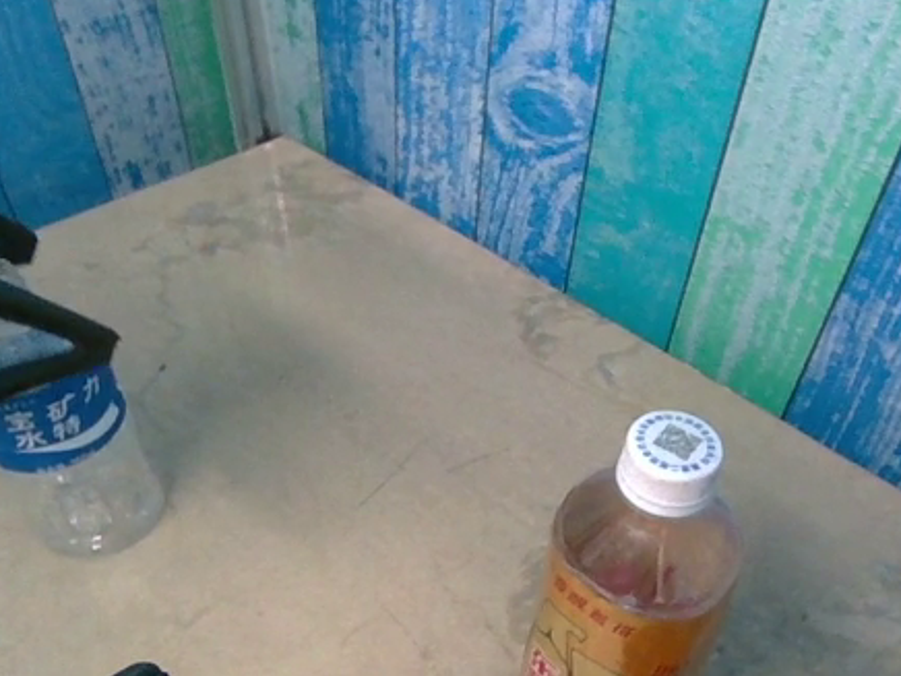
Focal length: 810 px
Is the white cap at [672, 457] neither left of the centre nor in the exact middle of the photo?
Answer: yes
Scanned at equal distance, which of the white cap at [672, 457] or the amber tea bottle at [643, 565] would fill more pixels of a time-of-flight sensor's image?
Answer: the amber tea bottle
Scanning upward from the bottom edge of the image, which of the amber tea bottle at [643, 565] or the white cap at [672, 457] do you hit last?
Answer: the white cap
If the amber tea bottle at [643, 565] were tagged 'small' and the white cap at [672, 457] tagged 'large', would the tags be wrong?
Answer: yes
